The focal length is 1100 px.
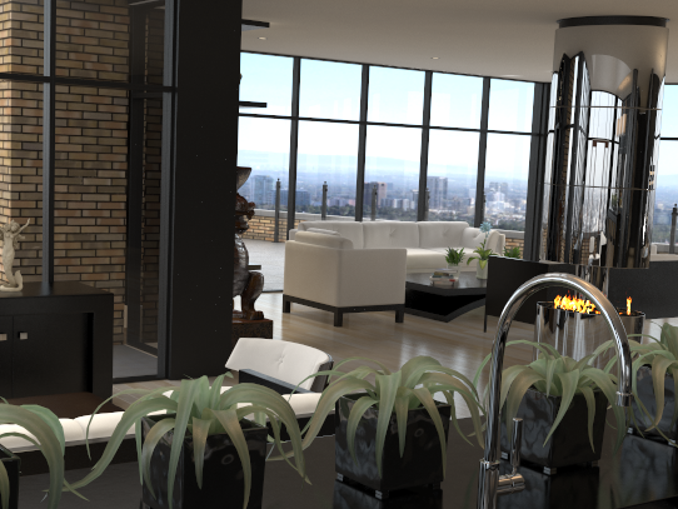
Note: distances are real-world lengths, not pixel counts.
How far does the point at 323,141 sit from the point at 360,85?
86 centimetres

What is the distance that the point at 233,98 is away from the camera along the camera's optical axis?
786 cm

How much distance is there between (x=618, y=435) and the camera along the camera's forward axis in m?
2.05

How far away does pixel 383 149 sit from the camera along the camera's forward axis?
13740 mm

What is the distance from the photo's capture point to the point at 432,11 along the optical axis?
843 cm

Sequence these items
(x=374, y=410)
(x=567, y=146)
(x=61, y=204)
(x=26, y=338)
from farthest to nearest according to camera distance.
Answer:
(x=567, y=146) → (x=61, y=204) → (x=26, y=338) → (x=374, y=410)

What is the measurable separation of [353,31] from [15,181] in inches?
156

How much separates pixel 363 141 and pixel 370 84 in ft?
2.31

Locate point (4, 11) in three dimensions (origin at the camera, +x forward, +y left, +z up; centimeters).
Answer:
(699, 209, 151)

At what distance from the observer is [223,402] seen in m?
1.77

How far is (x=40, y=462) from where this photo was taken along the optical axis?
322 centimetres

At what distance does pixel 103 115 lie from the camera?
7.43 metres

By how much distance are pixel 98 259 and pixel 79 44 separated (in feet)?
4.65

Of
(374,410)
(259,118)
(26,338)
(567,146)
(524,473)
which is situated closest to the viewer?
(374,410)

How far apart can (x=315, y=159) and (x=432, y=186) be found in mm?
1838

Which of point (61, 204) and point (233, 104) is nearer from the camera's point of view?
point (61, 204)

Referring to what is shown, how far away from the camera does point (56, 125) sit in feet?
23.8

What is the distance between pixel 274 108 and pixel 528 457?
35.9 feet

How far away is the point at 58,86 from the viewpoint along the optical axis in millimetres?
7236

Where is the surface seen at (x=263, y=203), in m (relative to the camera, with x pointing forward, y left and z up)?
(12.83, 0.87, 0.59)

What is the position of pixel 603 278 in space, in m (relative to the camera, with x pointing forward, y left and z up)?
(8.51, -2.04, -0.19)

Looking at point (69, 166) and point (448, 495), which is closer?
point (448, 495)

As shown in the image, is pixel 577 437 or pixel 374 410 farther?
pixel 577 437
